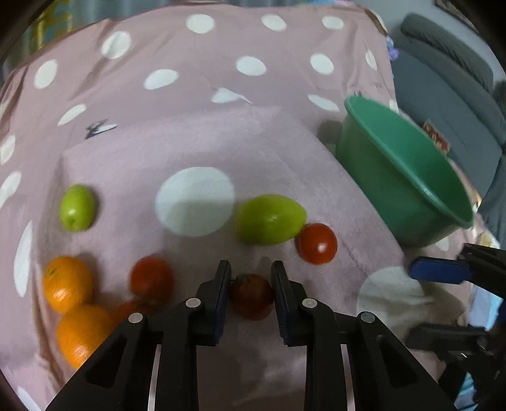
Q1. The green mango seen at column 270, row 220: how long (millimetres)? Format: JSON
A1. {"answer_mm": 50}

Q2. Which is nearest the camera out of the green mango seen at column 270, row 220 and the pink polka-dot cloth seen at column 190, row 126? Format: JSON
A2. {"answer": "green mango"}

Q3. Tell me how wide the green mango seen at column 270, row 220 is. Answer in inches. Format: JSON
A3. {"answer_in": 1.3}

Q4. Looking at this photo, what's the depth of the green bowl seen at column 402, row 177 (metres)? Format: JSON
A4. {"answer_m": 0.108}

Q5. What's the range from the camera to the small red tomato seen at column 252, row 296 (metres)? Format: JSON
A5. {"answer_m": 0.103}

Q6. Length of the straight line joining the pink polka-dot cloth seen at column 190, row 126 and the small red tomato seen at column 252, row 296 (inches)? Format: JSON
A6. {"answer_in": 6.7}

